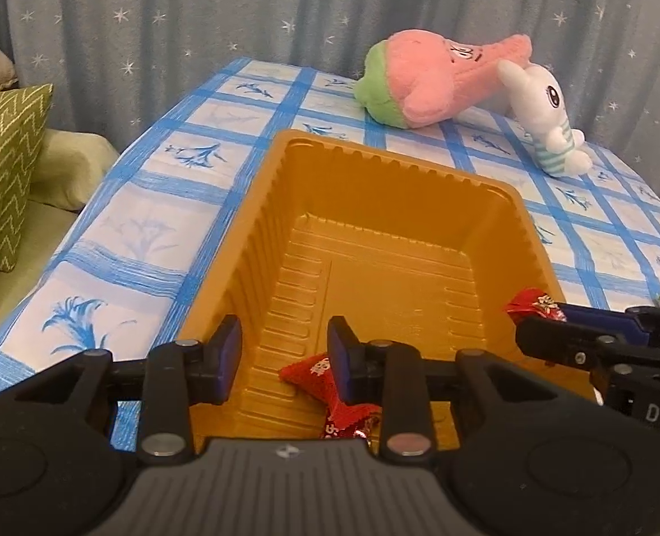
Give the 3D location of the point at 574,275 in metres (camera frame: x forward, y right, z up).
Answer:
(0.373, 0.248, -0.013)

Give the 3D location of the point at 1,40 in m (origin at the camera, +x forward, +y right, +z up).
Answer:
(0.659, -0.781, 0.532)

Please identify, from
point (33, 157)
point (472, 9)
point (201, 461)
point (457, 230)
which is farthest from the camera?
point (33, 157)

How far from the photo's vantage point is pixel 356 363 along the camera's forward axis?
0.107 m

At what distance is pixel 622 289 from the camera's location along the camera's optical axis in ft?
1.219

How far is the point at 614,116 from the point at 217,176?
2.810 feet

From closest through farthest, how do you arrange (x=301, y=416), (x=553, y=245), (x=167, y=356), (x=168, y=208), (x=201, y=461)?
(x=201, y=461)
(x=167, y=356)
(x=301, y=416)
(x=168, y=208)
(x=553, y=245)

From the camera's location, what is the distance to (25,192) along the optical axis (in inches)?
25.43

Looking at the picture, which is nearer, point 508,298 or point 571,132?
point 508,298

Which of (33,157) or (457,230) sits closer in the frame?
(457,230)

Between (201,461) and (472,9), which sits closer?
(201,461)

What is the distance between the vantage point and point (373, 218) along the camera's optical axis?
0.355 m

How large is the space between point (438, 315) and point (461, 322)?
0.020 meters

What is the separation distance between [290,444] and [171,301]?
0.221 m

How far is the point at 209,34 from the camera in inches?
26.95

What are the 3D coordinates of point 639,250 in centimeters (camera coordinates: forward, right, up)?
(43.6, 40.6, 0.9)

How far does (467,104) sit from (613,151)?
542 mm

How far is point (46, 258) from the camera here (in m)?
0.674

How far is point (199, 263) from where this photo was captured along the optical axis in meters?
0.292

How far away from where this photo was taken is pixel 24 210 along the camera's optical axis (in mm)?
657

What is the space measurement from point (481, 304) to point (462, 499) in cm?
28.3

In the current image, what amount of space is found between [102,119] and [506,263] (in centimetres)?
92.0

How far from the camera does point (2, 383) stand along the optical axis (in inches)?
7.20
